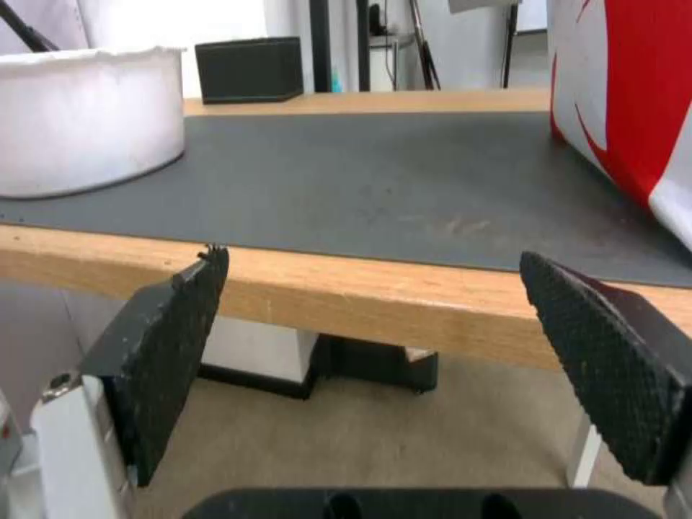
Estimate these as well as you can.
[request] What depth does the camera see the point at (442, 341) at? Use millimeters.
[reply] Roughly 185 mm from the viewpoint.
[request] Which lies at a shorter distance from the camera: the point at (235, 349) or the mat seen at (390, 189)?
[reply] That would be the mat seen at (390, 189).
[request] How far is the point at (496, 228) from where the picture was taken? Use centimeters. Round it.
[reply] Depth: 23 cm.
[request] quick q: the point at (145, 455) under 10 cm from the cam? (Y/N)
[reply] Y.
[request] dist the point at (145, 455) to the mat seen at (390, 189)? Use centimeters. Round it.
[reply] Best guess: 25 cm.
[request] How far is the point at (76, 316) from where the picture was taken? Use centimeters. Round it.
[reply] The point at (76, 316) sits about 111 cm away.
